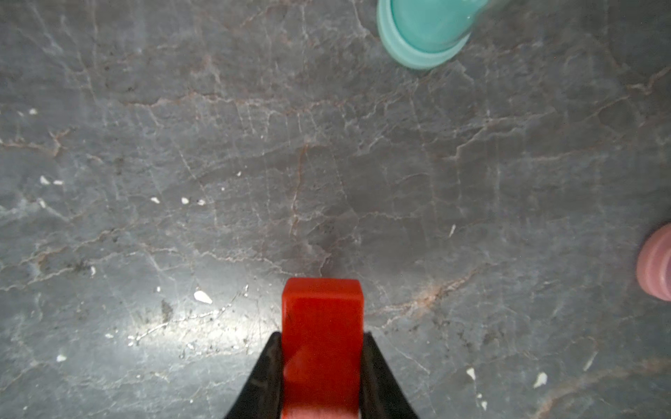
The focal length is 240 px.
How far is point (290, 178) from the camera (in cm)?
11.4
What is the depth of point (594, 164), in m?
0.126
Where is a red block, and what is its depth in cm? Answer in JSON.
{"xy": [322, 304], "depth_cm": 7.7}
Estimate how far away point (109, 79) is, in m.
0.103
